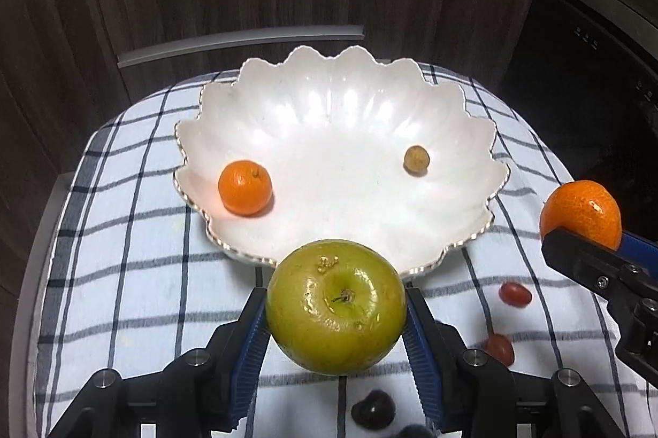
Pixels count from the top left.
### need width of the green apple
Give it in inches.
1.7 in.

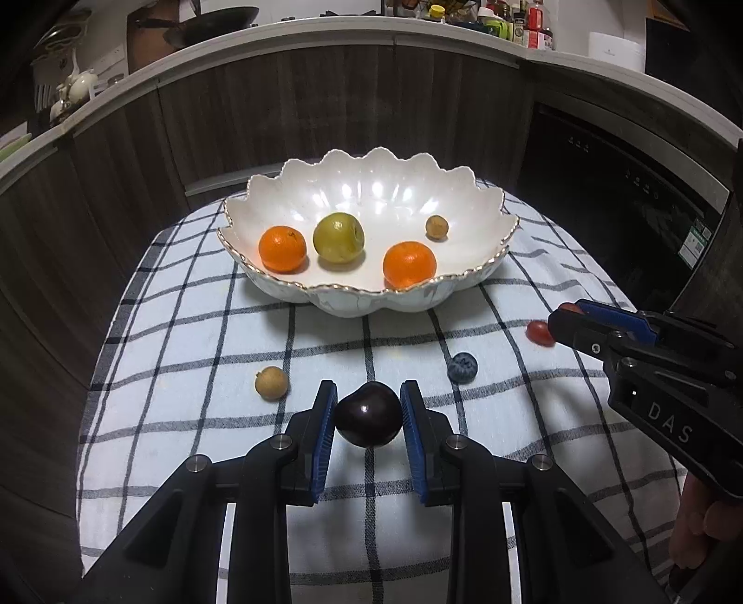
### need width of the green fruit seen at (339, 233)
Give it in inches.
1.8 in.

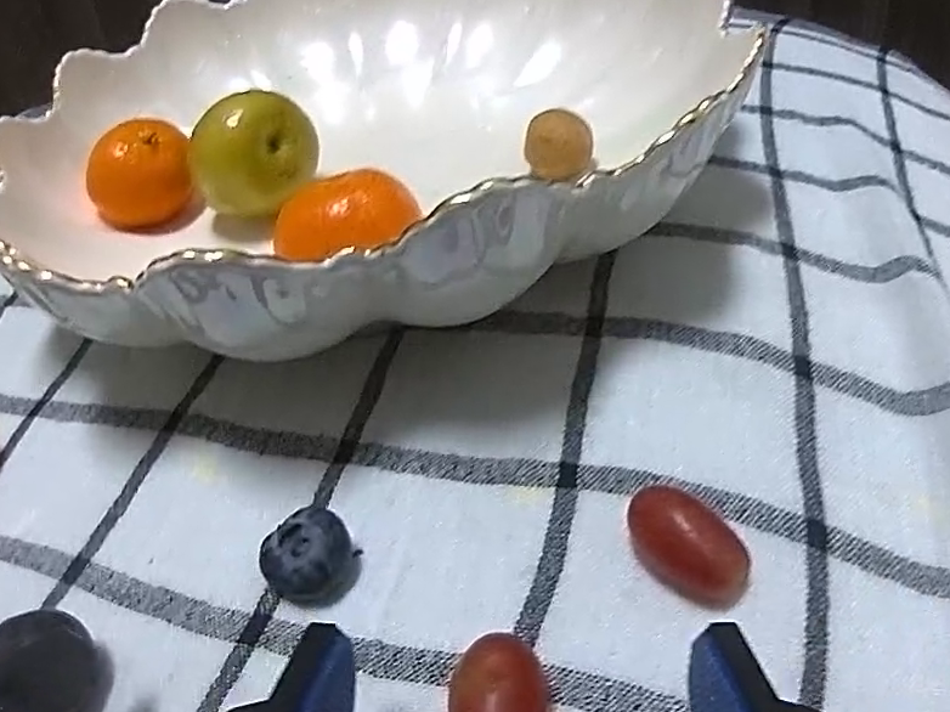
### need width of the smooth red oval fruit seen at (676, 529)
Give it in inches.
0.7 in.

